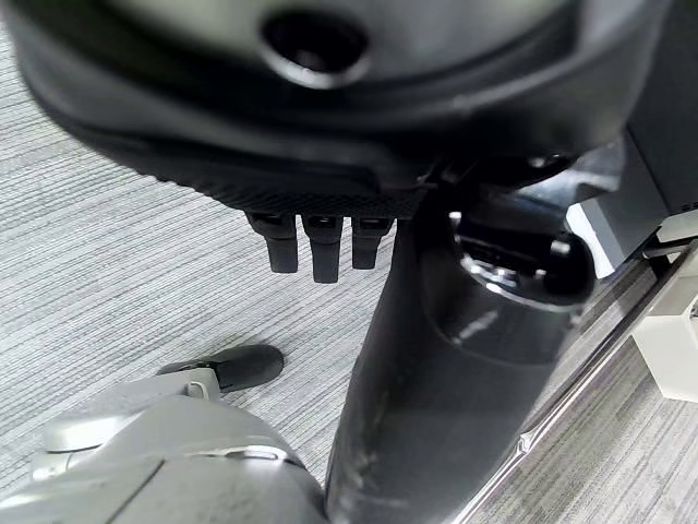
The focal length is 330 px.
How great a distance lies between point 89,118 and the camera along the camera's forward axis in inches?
2.10

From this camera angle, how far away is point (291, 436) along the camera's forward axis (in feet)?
1.960

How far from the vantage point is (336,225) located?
115mm

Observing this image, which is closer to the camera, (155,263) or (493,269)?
(493,269)

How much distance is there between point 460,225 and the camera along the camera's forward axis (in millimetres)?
62

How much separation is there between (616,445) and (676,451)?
0.250 meters

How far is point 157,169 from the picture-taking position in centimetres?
6.3

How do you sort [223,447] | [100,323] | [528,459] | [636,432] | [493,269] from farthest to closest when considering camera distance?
[636,432] > [528,459] > [100,323] > [223,447] > [493,269]

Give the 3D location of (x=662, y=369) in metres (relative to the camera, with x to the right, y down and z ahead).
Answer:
(0.808, 0.255, 0.902)

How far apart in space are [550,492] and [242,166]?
98.8 cm

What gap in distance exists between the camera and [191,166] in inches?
2.43

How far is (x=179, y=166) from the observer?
2.43 inches

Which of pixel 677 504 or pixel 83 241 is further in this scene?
pixel 677 504

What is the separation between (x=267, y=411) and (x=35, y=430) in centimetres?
32.9

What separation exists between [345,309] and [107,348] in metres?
0.391

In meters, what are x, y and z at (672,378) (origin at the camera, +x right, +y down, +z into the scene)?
(0.826, 0.276, 0.891)

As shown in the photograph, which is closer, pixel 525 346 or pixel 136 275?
pixel 525 346

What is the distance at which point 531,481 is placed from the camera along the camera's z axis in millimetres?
756

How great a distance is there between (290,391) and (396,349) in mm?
587

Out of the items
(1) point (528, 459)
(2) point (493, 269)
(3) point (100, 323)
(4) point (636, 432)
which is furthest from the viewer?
(4) point (636, 432)

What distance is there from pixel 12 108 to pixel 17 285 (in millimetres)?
281

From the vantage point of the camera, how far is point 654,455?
89.8 cm

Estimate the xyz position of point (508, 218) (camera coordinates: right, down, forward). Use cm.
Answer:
(2.6, -1.0, 6.0)
